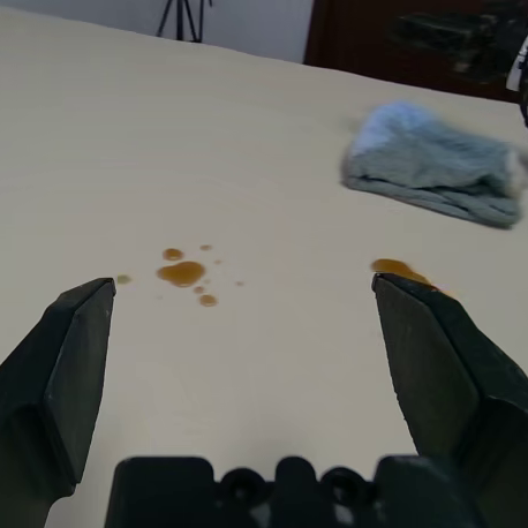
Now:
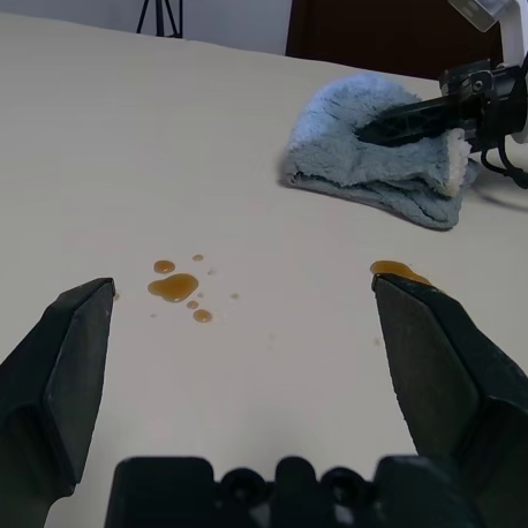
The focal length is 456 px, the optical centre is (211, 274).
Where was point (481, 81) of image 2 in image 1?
moved
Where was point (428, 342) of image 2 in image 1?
on the gripper
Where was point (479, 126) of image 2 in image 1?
moved
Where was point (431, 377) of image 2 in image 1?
on the gripper
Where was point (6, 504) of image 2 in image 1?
on the gripper
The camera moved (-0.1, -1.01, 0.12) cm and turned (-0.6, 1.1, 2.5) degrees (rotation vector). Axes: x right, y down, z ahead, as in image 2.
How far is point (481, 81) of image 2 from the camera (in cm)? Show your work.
Match in image 1: it moved, so can't triangulate
Estimated depth ≈ 33.9 cm
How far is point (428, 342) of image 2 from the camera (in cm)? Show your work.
Match in image 1: it moves with the camera, so can't triangulate
Estimated depth ≈ 9.5 cm
